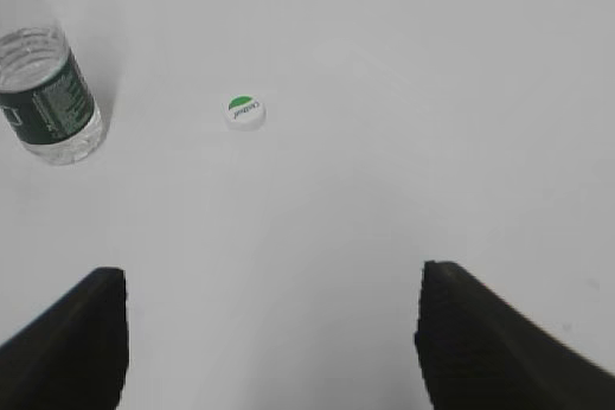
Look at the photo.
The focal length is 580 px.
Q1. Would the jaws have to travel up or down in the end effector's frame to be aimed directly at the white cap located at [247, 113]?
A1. down

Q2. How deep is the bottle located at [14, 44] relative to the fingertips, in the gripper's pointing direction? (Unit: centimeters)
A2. 24.6cm

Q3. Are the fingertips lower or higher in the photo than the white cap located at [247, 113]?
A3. lower

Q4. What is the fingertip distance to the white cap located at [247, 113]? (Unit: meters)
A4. 0.320m

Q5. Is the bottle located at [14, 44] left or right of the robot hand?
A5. left

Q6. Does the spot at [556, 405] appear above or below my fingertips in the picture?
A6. below

